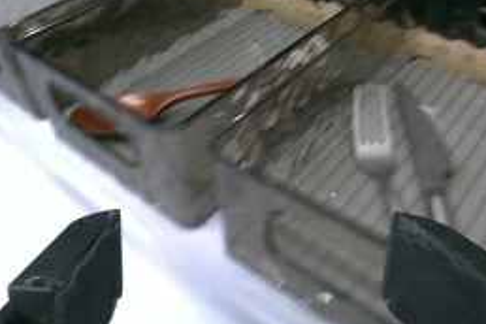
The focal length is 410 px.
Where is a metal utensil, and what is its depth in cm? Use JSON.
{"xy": [372, 136], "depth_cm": 27.6}
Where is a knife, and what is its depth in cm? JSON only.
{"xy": [428, 149], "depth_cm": 26.8}
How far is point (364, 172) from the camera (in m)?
0.259
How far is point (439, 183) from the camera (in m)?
0.249
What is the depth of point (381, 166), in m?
0.261
